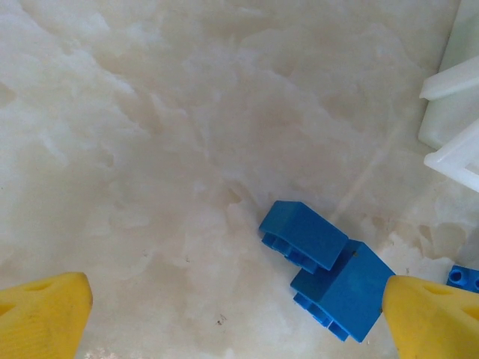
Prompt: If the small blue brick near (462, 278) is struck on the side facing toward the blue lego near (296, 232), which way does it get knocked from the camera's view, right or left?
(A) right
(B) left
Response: A

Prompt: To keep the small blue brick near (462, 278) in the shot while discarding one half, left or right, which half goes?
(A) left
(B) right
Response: A

